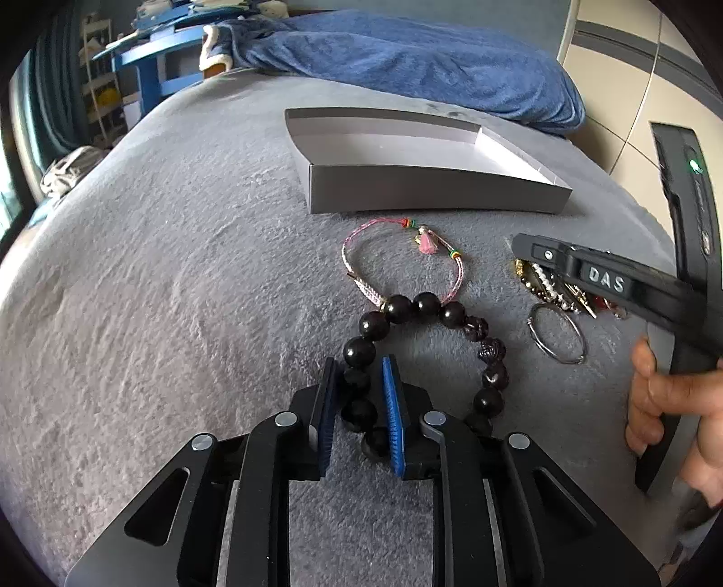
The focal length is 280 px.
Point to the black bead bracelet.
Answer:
[490,352]

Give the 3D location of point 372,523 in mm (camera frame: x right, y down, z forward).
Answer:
(4, 82, 77)

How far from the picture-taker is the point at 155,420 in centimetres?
8.7

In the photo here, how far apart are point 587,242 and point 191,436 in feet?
1.239

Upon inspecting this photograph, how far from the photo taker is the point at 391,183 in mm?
177

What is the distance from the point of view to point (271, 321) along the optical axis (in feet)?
0.422

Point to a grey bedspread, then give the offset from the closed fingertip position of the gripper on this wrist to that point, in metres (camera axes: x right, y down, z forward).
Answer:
(158,294), offset (-0.114, -0.037, -0.004)

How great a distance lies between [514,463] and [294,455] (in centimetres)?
5.9

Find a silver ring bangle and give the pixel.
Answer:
(557, 333)

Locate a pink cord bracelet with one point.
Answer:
(362, 280)

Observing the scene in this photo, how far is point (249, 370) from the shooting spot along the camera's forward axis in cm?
11.1

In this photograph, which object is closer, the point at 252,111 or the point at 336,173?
the point at 336,173

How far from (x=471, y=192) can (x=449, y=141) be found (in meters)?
0.194

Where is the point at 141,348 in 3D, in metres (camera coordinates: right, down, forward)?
(-0.110, 0.025, 0.106)

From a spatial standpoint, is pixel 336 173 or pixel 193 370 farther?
pixel 336 173

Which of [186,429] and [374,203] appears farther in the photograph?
[374,203]

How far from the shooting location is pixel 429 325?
139 millimetres

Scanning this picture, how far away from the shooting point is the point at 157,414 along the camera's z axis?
89mm

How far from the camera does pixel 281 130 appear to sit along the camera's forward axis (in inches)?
11.60

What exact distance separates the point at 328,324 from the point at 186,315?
74 millimetres

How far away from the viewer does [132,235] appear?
14.9 centimetres
